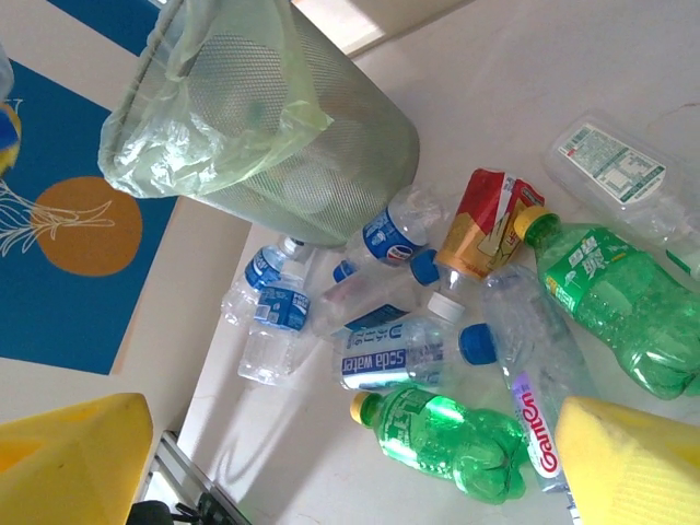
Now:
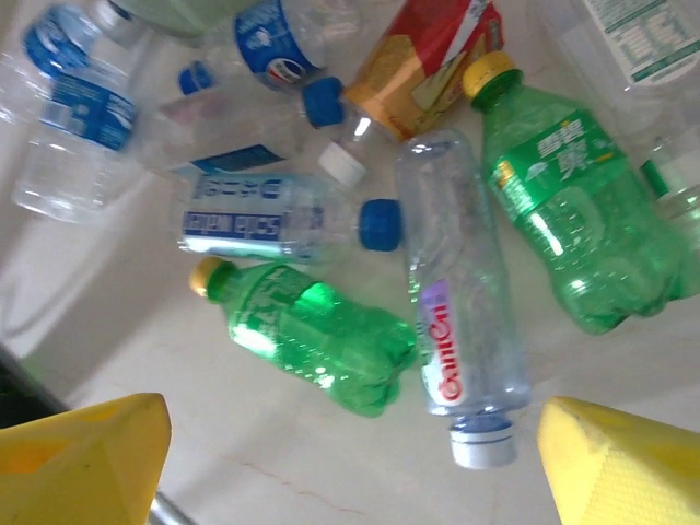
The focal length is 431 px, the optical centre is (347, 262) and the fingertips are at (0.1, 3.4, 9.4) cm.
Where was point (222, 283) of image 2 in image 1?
[372, 410]
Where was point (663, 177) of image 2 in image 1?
[682, 260]
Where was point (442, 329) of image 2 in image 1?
[532, 412]
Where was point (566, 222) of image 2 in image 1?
[603, 309]
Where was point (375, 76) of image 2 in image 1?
[451, 242]
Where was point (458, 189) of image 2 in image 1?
[524, 304]
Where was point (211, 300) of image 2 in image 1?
[366, 425]
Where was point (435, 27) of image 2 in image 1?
[483, 203]
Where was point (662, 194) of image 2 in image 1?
[689, 272]
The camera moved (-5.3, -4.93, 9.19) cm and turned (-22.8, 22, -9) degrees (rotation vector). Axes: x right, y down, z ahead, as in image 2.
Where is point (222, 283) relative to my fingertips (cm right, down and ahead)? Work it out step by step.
Same point in image 1: (372, 410)
Lens distortion: small
With the camera's turn undone = (372, 410) rotated by (22.8, -22, 9) degrees = (192, 224)
Parallax in y = 224 - 283 = -59 px
Pixels from centre = 224 - 262 = -38 px
Depth = (focal length * move down - pixels from centre * move ahead) / parallax = (431 * (-4.93) - (-38) * 9.19) / (-59) = (-2124.83 - (-349.22)) / (-59) = -1775.61 / (-59) = 30.1 cm
Right of the camera = (x - centre x) * depth / focal length = (222 - 347) * 30.1 / 431 = -8.7 cm
Down from the camera = (y - centre y) * depth / focal length = (283 - 262) * 30.1 / 431 = 1.5 cm
From the fingertips = (right, down, depth) - fingertips = (-8.7, 1.5, 30.1) - (0.1, 3.4, 9.4) = (-8.8, -1.9, 20.7) cm
If I closed now, would that point be between the fingertips? no
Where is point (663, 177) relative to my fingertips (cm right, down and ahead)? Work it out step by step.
Same point in image 1: (682, 260)
Lens distortion: small
With the camera's turn undone = (682, 260) rotated by (22.8, -22, 9) degrees = (489, 131)
Parallax in x = 489 - 663 = -174 px
Pixels from centre = 489 - 347 = 142 px
Depth = (focal length * move right - pixels from centre * move ahead) / parallax = (431 * (-5.3) - 142 * 9.19) / (-174) = (-2284.3 - 1304.98) / (-174) = -3589.28 / (-174) = 20.6 cm
Right of the camera ≈ 15.3 cm
Down from the camera ≈ -4.1 cm
From the fingertips = (right, down, depth) - fingertips = (15.3, -4.1, 20.6) - (0.1, 3.4, 9.4) = (15.2, -7.5, 11.2) cm
If I closed now, would that point be between the fingertips? no
